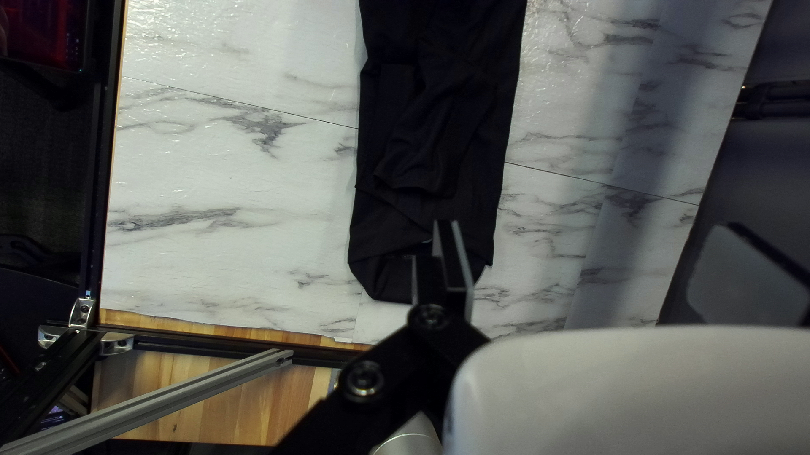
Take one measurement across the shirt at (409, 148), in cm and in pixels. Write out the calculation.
True size ≈ 18.9 cm
Opposite edges: (357, 146), (505, 153)
Apparent size = √((505 − 357)² + (153 − 146)²) = 148 px
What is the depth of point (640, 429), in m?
0.063
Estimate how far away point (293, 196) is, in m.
0.539
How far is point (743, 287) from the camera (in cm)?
12.8
